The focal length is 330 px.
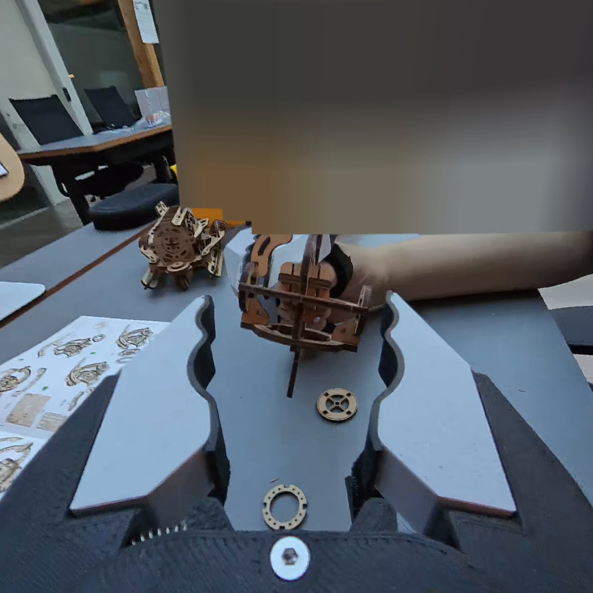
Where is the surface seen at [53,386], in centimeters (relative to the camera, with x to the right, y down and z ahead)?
(-20.6, 7.8, 28.1)

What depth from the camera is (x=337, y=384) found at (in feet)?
0.848

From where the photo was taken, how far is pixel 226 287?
1.359 feet

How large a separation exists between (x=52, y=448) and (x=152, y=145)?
2.947m

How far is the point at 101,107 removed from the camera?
3.469m

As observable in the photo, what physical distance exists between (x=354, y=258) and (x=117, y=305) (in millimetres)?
295

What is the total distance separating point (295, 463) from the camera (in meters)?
0.206

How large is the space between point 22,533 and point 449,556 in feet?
0.230

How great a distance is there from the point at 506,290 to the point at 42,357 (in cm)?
45.8

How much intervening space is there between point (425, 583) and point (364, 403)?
203 millimetres

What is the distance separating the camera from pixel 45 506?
0.058m

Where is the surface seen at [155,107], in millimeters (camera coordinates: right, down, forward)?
(-1213, -1602, 3068)

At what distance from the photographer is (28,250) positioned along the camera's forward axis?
118.68 inches

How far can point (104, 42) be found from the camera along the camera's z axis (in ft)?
17.393

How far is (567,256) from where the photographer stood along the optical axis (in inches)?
12.22

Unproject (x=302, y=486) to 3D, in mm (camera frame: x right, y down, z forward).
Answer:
(4, 116, 192)

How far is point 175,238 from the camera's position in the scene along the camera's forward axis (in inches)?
15.89

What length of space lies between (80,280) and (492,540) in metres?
0.551
